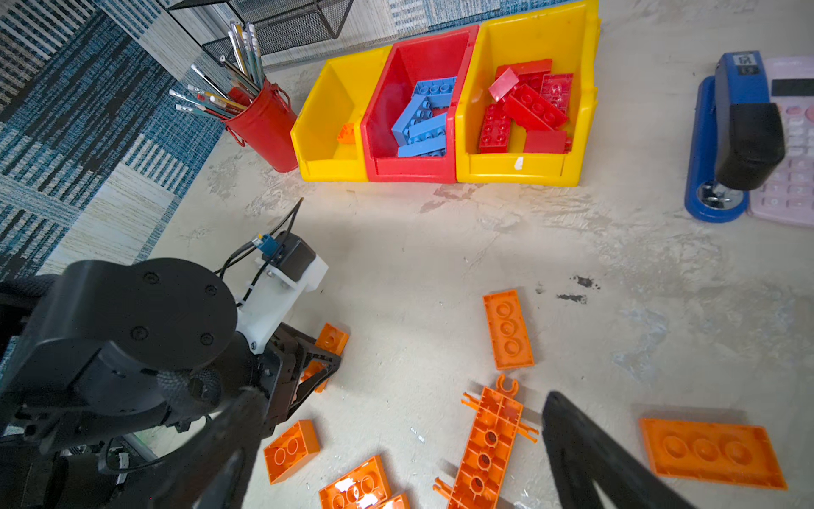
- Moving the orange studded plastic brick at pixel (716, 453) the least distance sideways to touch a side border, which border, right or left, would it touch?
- right
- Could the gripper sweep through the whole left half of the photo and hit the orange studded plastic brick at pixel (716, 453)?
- no
